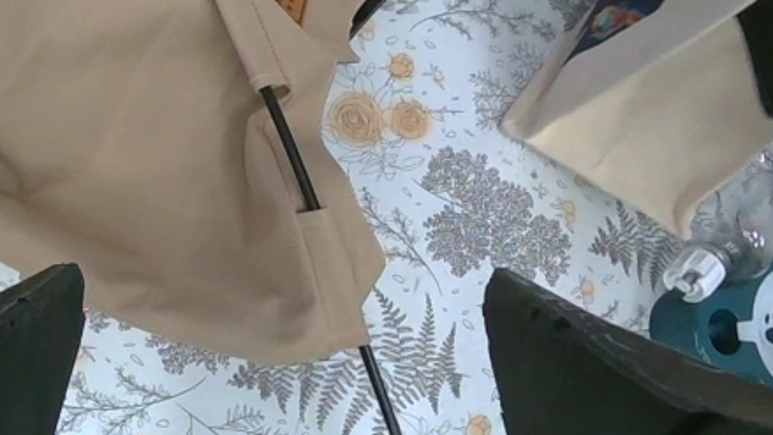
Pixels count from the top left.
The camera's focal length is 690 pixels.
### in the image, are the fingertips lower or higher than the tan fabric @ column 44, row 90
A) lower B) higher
A

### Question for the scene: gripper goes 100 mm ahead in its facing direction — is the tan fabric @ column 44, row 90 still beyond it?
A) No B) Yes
B

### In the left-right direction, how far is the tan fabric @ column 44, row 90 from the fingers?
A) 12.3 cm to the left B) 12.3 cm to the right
A

